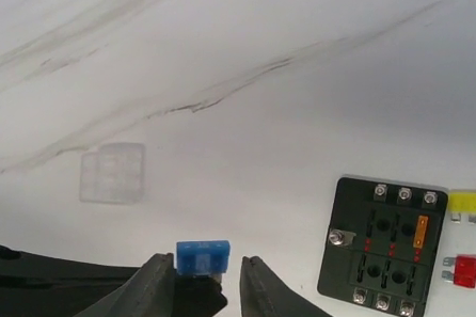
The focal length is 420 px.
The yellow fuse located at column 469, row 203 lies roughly 19.6 centimeters from the fingertips.
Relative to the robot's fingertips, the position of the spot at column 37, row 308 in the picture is lower.
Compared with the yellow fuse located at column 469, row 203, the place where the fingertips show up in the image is lower.
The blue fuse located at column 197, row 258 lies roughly 0.6 centimeters from the fingertips.
